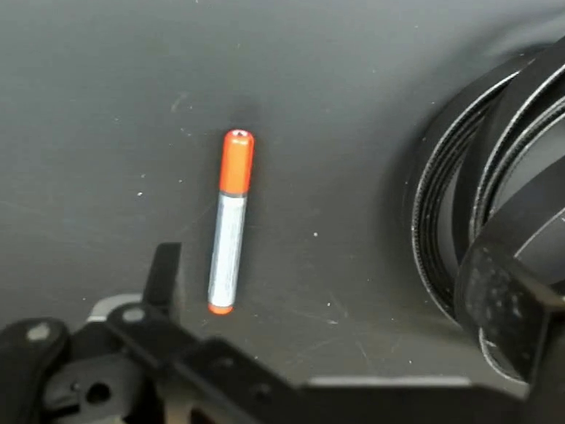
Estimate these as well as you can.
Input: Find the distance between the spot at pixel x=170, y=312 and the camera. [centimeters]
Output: 12.8
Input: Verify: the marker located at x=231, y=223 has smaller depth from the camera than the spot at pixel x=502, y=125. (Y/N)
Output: N
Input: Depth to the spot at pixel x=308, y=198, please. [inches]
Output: 14.0
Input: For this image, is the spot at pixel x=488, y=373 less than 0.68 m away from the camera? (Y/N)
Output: Y
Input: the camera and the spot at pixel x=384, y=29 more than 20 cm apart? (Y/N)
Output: Y
